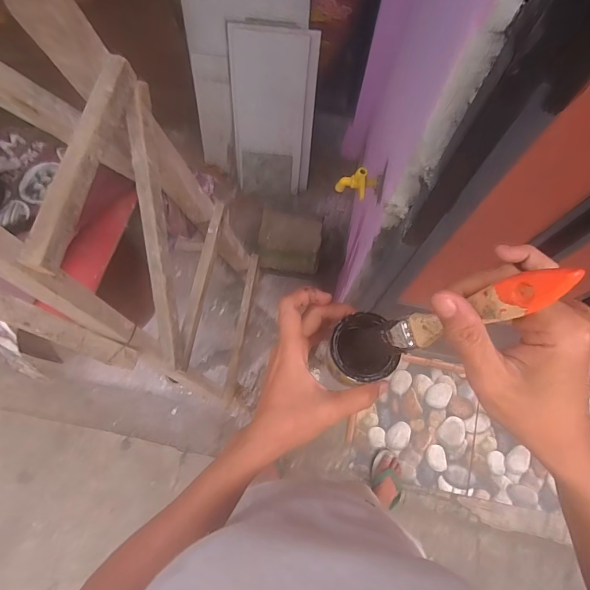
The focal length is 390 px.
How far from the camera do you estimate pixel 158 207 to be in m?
0.715

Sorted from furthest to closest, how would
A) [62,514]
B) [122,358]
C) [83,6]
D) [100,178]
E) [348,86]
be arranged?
[348,86], [62,514], [83,6], [100,178], [122,358]

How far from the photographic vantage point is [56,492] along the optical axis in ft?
4.080

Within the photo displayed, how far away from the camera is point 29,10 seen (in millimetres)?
489

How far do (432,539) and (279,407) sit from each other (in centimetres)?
125.0

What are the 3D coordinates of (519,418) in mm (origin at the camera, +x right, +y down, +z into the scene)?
(121, 67, 209)

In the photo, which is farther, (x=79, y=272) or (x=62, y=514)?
(x=62, y=514)

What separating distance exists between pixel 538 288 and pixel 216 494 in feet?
0.887

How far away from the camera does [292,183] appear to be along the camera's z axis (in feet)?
5.332

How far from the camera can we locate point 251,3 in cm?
116.9

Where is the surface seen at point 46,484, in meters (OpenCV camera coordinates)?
(-0.802, 0.611, 1.243)

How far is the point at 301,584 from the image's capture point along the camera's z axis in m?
0.214

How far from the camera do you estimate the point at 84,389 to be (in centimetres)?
137.2

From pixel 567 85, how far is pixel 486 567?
1.441 meters

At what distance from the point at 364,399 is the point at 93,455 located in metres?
1.322

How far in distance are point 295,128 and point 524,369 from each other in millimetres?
1450

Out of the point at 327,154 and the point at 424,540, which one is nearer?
the point at 424,540

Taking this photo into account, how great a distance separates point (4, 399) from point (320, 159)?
1.467m

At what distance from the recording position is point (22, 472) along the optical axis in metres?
1.255

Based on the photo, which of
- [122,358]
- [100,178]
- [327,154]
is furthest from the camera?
[327,154]

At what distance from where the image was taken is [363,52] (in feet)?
4.389

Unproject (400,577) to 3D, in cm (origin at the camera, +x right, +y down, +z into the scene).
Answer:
(6.0, 16.1, 21.9)
